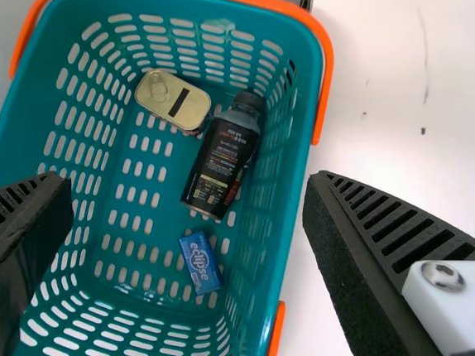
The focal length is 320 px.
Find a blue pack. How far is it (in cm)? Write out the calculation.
Pixel: (200, 262)
Opposite edges: (191, 234), (210, 291)
Apparent size = √((210 − 191)² + (291 − 234)²) = 60 px
Real size ≈ 7.5 cm
Depth = focal length × real size ÷ apparent size = 320 × 7.5 ÷ 60 = 40.0 cm
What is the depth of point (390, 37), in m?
0.329
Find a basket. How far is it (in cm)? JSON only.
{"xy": [7, 137], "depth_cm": 27.4}
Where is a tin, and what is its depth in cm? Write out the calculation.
Pixel: (173, 99)
Opposite edges: (139, 82), (204, 117)
Apparent size = √((204 − 139)² + (117 − 82)²) = 74 px
Real size ≈ 10.2 cm
Depth = focal length × real size ÷ apparent size = 320 × 10.2 ÷ 74 = 44.1 cm
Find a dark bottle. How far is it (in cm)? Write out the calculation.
Pixel: (223, 158)
Opposite edges: (200, 211), (252, 91)
Apparent size = √((252 − 200)² + (211 − 91)²) = 131 px
Real size ≈ 16.5 cm
Depth = focal length × real size ÷ apparent size = 320 × 16.5 ÷ 131 = 40.3 cm
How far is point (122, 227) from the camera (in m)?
0.454
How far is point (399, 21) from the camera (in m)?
0.331
